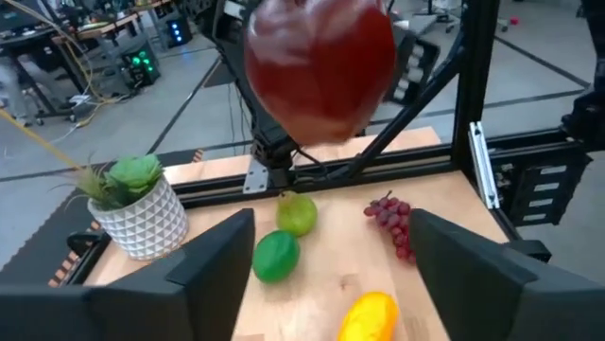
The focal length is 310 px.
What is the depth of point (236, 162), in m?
0.760
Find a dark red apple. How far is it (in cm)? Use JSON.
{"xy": [319, 45], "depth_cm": 12.8}
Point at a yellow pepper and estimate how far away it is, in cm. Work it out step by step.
Position in the image: (371, 320)
Opposite edges: (345, 316), (397, 316)
Span in pixels = 397 - 345 = 52 px
Actual span ~ 6.2 cm
Depth = focal length * actual span / span in pixels = 310 * 6.2 / 52 = 37.0 cm
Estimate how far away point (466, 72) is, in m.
0.491
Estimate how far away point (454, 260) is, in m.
0.080
